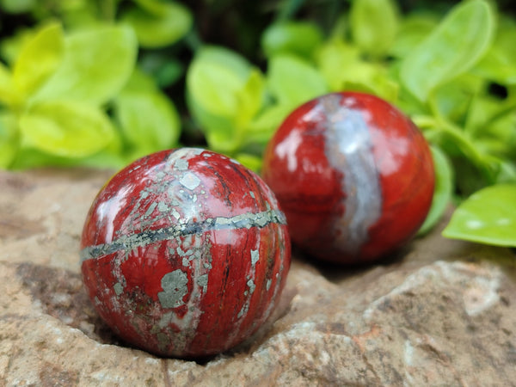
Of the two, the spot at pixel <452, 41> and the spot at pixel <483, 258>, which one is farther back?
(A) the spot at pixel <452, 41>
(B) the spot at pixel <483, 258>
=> A
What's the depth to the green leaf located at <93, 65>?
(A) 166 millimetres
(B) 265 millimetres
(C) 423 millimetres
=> B
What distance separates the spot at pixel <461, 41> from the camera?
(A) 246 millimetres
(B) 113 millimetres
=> A
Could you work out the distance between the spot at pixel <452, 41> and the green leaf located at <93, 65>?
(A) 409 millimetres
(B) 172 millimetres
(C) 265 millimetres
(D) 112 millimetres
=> D
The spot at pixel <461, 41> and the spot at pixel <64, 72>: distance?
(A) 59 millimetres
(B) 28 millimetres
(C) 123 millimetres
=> C
